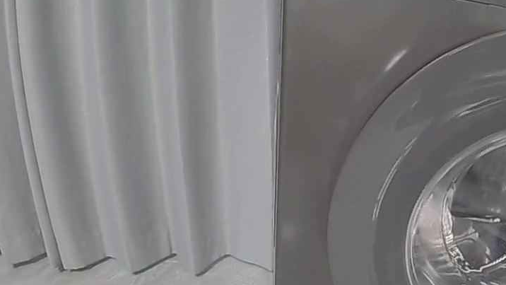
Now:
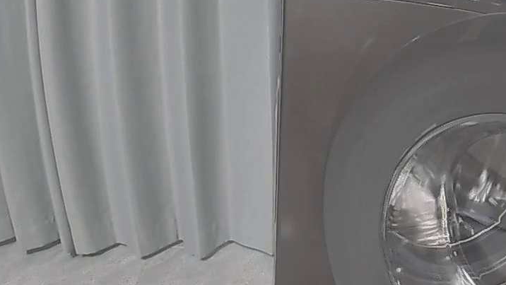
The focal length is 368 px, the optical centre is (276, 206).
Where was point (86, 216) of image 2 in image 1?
[73, 228]
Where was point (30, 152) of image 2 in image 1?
[13, 161]
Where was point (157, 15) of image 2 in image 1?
[147, 13]
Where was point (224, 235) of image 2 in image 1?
[220, 249]
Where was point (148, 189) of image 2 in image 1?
[138, 200]
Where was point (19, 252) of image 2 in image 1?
[5, 266]
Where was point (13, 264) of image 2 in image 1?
out of view
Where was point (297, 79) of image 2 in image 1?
[300, 88]
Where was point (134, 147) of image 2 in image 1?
[122, 156]
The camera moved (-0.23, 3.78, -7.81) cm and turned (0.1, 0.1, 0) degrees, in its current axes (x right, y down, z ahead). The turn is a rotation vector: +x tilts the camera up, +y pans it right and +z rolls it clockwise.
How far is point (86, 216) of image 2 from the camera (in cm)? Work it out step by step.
Same point in image 1: (73, 228)
Lens distortion: too large to triangulate
Depth ≈ 107.1 cm
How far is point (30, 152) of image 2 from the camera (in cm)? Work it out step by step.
Same point in image 1: (13, 161)
Lens distortion: too large to triangulate
Depth ≈ 100.2 cm
